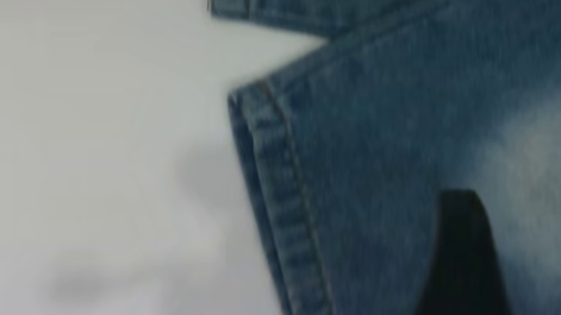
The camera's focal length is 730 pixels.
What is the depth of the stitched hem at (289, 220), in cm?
27.9
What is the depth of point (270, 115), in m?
0.284
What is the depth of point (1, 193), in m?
0.268
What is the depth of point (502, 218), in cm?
28.7
